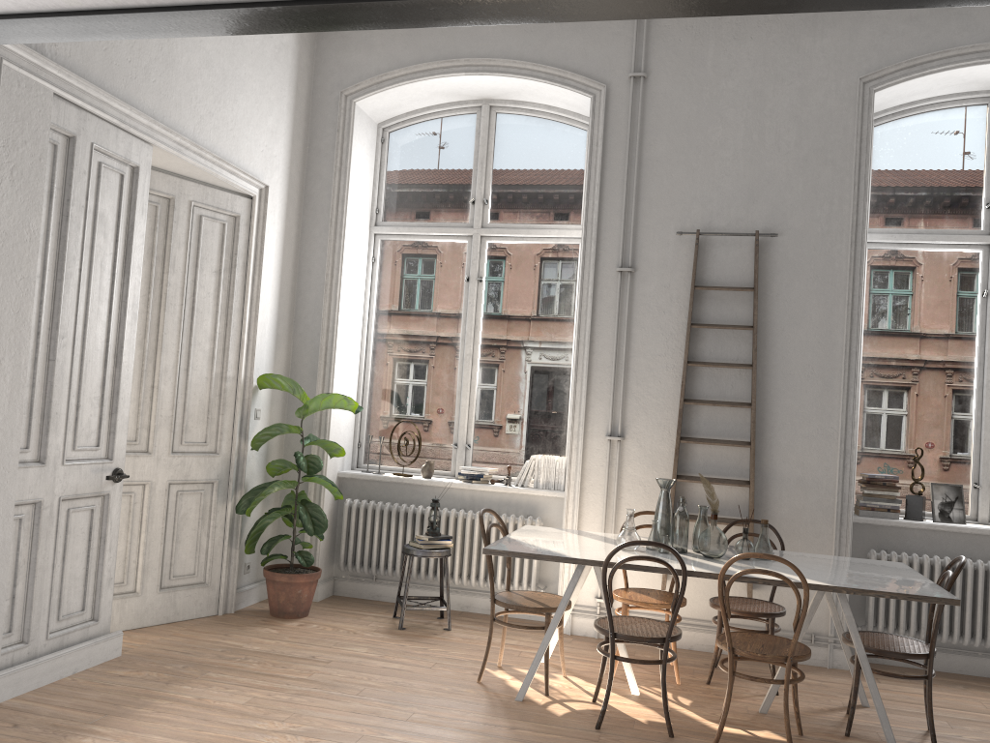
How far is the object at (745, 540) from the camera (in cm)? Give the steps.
Opposite edges: (751, 511), (753, 552)
Physical span ≈ 22.2 cm
Span in pixels = √((753 - 751)² + (552 - 511)²) = 41 px
Focal length ≈ 860 px
Distance from the camera = focal length · physical span / span in pixels = 860 · 22.2 / 41 = 465.7 cm
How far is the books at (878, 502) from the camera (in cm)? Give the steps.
Opposite edges: (858, 500), (901, 503)
Physical span ≈ 28.6 cm
Span in pixels = √((901 - 858)² + (503 - 500)²) = 43 px
Distance from the camera = focal length · physical span / span in pixels = 860 · 28.6 / 43 = 572.0 cm
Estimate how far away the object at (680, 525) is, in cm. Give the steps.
Opposite edges: (682, 496), (680, 553)
Physical span ≈ 30.8 cm
Span in pixels = √((682 - 680)² + (553 - 496)²) = 57 px
Distance from the camera = focal length · physical span / span in pixels = 860 · 30.8 / 57 = 464.7 cm
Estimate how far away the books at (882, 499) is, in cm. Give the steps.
Opposite edges: (858, 499), (901, 499)
Physical span ≈ 29.0 cm
Span in pixels = 901 - 858 = 43 px
Distance from the camera = focal length · physical span / span in pixels = 860 · 29.0 / 43 = 580.0 cm
